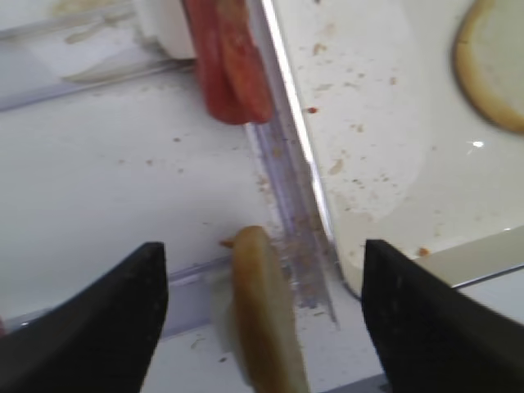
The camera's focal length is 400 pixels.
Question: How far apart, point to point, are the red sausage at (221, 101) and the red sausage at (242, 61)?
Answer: 1.0 in

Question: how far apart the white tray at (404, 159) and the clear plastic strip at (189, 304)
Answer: 5.7 in

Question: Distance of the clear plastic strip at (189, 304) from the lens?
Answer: 8.8 in

